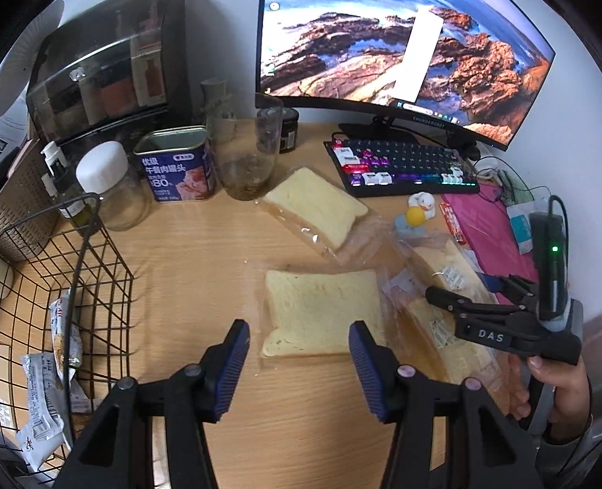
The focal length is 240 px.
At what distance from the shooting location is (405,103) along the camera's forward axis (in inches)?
11.35

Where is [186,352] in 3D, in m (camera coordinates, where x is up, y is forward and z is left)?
(-0.101, 0.189, 0.108)

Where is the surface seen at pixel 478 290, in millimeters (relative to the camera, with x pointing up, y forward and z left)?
(-49, 213, -204)

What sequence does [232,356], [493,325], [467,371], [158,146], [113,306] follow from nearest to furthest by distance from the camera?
1. [232,356]
2. [493,325]
3. [467,371]
4. [113,306]
5. [158,146]

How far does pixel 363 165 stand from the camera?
1.095 ft

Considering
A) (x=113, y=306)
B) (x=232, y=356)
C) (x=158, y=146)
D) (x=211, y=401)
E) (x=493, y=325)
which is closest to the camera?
(x=211, y=401)

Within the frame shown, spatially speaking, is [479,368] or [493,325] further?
[479,368]

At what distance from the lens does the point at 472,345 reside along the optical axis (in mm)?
186

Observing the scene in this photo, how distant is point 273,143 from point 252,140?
30 mm

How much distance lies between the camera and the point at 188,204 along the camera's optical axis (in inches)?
11.42

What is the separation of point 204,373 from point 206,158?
0.25 meters

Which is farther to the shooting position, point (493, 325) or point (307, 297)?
point (307, 297)

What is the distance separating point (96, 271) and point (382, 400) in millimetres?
325

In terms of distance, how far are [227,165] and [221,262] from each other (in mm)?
109

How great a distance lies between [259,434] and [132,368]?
0.14 meters

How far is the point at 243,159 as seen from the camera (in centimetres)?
24.6

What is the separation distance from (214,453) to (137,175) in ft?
1.07

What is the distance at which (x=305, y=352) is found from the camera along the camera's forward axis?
18.5 centimetres

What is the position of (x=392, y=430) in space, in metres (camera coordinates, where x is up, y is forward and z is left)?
(-0.176, 0.164, -0.089)

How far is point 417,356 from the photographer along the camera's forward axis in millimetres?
209

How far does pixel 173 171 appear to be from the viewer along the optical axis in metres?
0.25

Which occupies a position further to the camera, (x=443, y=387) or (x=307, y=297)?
(x=307, y=297)

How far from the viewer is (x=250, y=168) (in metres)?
0.26
